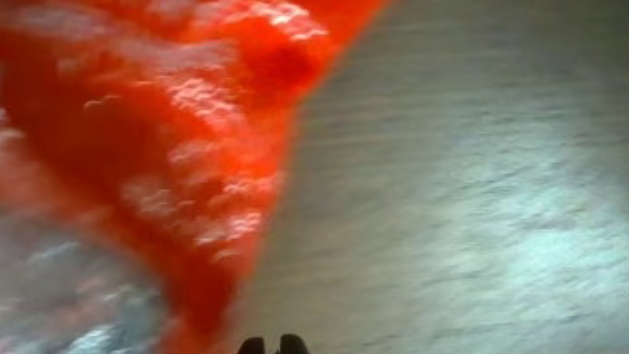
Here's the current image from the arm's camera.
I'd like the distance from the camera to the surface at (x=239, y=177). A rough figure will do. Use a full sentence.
The distance from the camera to the surface at (x=239, y=177) is 109 mm.
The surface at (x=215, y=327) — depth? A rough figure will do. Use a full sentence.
The distance between the lens and the surface at (x=215, y=327) is 122 mm.
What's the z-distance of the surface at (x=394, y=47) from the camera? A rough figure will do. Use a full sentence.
The surface at (x=394, y=47) sits 105 mm from the camera.
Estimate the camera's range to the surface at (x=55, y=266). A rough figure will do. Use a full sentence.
The image puts the surface at (x=55, y=266) at a depth of 108 mm.
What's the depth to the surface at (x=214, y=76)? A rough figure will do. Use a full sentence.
The distance from the camera to the surface at (x=214, y=76) comes out to 98 mm.
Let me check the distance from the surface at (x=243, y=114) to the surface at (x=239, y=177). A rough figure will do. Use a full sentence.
The estimated distance from the surface at (x=239, y=177) to the surface at (x=243, y=114) is 13 mm.
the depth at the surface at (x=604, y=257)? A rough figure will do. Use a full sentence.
The surface at (x=604, y=257) appears at a camera distance of 137 mm.
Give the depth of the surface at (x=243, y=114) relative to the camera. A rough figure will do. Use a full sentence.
The distance between the lens and the surface at (x=243, y=114) is 103 mm.
